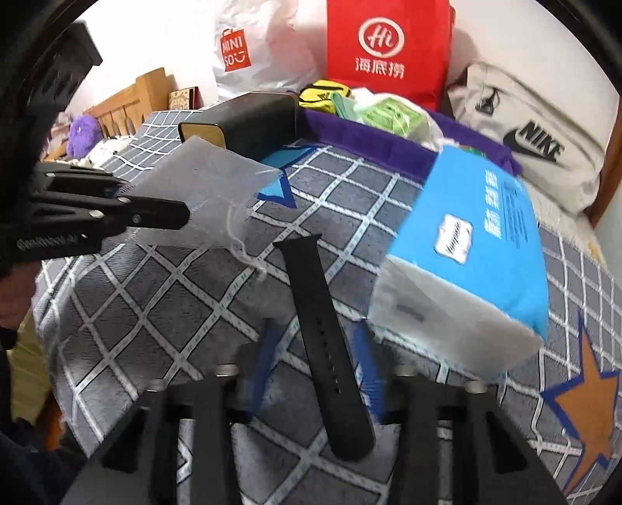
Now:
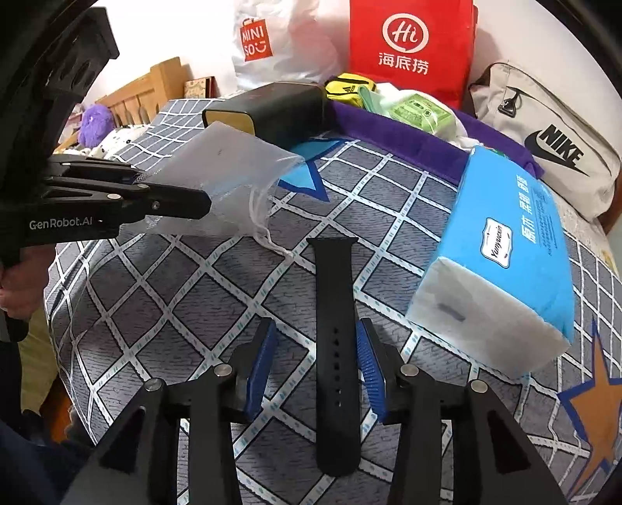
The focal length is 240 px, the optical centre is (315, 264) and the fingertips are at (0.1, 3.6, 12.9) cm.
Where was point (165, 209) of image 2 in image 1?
[145, 221]
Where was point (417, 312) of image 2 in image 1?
[377, 314]
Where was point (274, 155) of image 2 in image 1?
[245, 168]
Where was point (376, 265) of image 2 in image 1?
[340, 269]
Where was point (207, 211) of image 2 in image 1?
[185, 221]
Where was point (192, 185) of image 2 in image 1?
[171, 197]
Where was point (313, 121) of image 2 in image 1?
[286, 129]
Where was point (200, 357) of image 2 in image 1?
[170, 359]
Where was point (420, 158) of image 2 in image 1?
[391, 161]
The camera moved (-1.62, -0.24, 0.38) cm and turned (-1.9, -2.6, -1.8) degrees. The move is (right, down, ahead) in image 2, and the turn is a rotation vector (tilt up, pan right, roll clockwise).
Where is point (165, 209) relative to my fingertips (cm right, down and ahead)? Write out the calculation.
In image 1: (145, 221)
Lens distortion: too large to triangulate
Estimated depth: about 11.5 cm
Right of the camera: about -8.6 cm
Down from the camera: about -3.1 cm
From the fingertips = (right, down, depth) - fingertips = (-8.6, -3.1, 11.5) - (0.1, 3.6, 12.9) = (-8.7, -6.7, -1.4) cm
Between the fingers? no
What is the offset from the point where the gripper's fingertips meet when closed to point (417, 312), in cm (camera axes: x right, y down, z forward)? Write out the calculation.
In image 1: (377, 314)
Lens distortion: too large to triangulate
Estimated depth: about 11.6 cm
Right of the camera: about 5.3 cm
Down from the camera: about 2.5 cm
From the fingertips = (right, down, depth) - fingertips = (5.3, 2.5, 11.6) - (0.1, 3.6, 12.9) = (5.2, -1.1, -1.3) cm
Between the fingers? no
